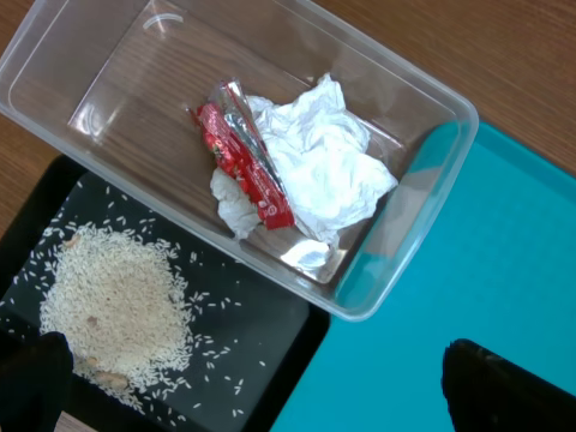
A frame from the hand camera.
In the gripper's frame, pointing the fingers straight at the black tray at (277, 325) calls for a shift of 1.7 cm right and 17.8 cm down.
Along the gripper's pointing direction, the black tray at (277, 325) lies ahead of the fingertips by 21.1 cm.
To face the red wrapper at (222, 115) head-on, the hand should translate 3.1 cm left and 0.5 cm up.
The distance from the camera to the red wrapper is 32.3 cm.
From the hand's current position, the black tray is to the right.
